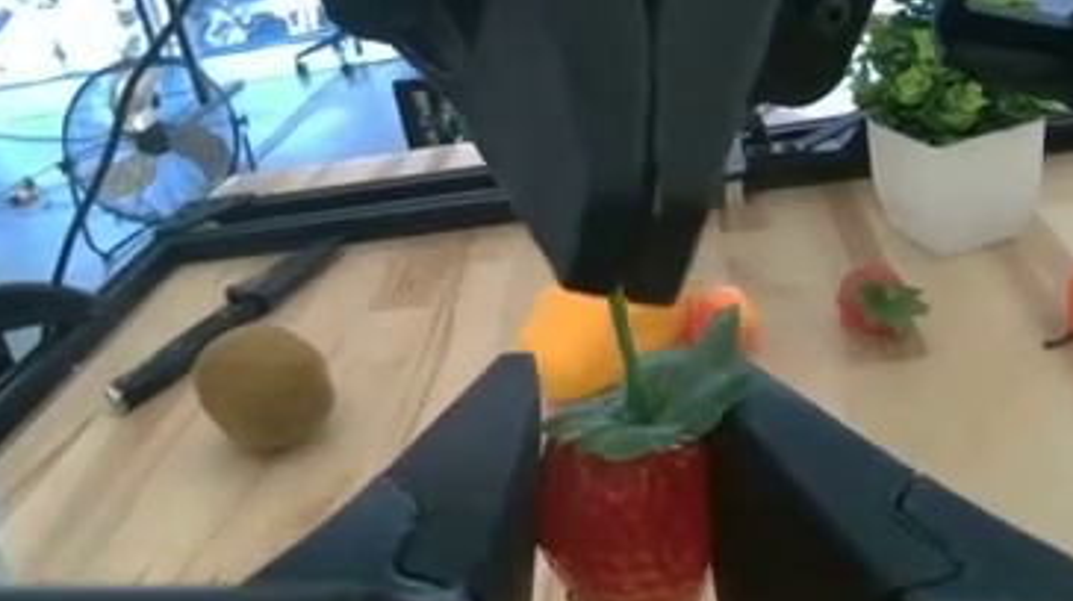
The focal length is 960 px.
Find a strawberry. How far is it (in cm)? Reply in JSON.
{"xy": [876, 304], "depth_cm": 44.1}
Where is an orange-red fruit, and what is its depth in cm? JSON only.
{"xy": [623, 505], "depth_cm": 9.2}
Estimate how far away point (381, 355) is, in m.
0.532
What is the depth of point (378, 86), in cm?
387.2
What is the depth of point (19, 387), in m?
0.550
